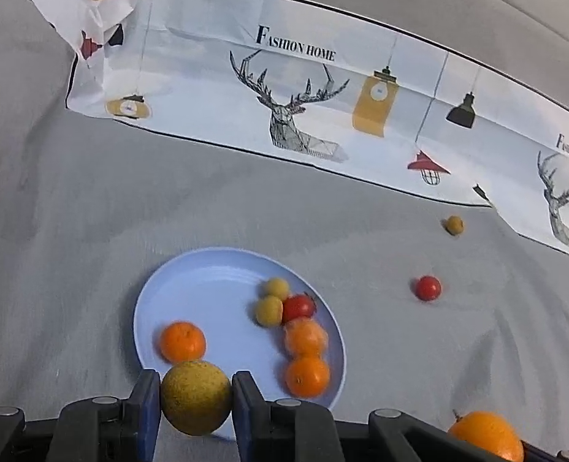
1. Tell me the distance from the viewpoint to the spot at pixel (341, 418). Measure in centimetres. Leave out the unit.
38.6
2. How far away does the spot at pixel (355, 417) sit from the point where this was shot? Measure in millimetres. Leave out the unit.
392
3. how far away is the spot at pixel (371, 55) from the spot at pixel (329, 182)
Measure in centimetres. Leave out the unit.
23.5
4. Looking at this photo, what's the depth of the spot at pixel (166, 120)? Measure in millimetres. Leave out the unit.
592
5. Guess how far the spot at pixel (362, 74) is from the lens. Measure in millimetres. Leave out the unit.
700
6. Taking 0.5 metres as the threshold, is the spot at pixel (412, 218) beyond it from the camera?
yep
